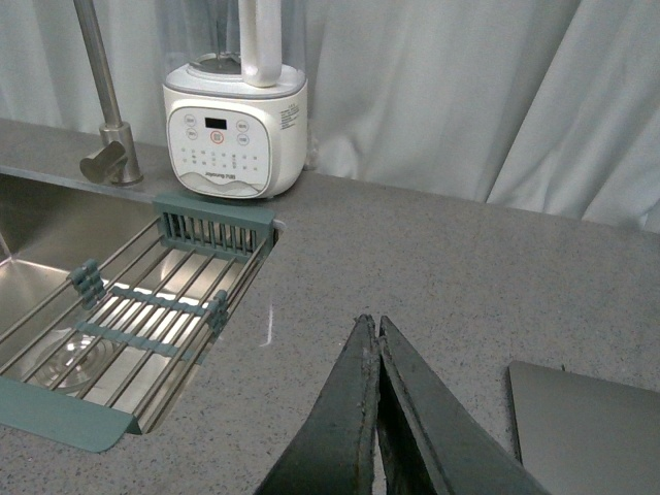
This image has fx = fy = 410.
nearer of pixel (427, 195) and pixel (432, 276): pixel (432, 276)
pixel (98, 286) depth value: 53.9 cm
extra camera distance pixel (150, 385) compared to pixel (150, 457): 13.4 cm
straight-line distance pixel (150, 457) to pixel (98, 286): 30.0 cm
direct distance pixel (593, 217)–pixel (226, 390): 64.3 cm
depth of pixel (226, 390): 37.0 cm
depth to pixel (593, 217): 68.0 cm
